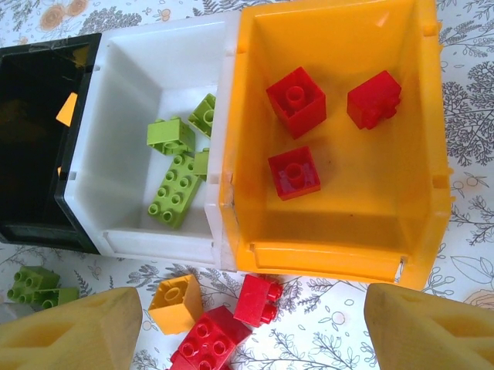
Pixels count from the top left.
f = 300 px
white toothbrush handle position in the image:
white toothbrush handle not found
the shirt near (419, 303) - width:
shirt not visible
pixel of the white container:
(147, 69)
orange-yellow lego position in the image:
(176, 303)
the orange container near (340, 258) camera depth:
0.188 m
